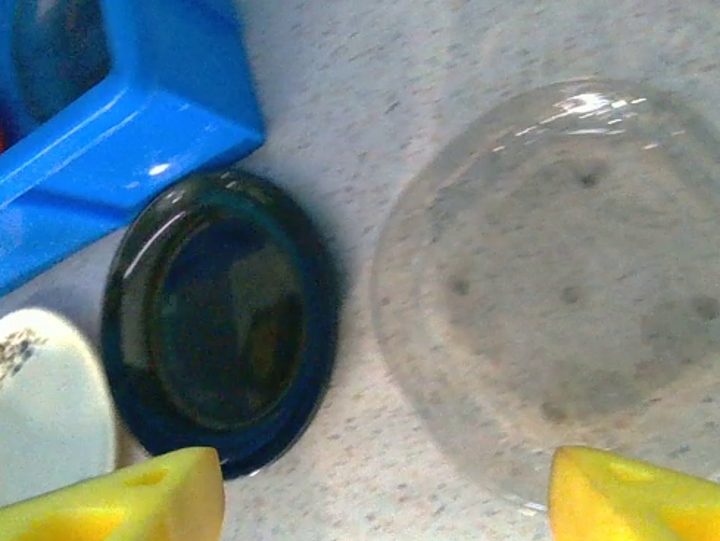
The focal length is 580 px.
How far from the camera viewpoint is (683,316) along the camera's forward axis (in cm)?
20.0

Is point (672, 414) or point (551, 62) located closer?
point (672, 414)

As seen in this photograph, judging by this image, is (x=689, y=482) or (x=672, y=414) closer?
(x=689, y=482)

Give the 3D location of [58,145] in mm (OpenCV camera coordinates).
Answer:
(-115, -48, 222)

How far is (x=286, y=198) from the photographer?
264 mm

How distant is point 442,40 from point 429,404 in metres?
0.16

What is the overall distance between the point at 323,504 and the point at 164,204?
6.64 inches

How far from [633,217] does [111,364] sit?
0.26 m

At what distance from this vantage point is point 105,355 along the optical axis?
1.018ft

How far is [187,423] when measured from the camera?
0.964 ft

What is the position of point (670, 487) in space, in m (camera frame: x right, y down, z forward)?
(0.040, 0.028, 0.073)

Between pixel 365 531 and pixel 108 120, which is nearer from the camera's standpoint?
pixel 108 120

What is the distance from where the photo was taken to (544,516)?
0.22 metres

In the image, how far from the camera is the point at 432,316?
0.25m

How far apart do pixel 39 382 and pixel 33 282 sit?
66 mm

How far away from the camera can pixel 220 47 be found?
0.28 meters

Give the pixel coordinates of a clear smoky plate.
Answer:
(588, 288)

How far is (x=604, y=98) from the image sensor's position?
0.22 meters
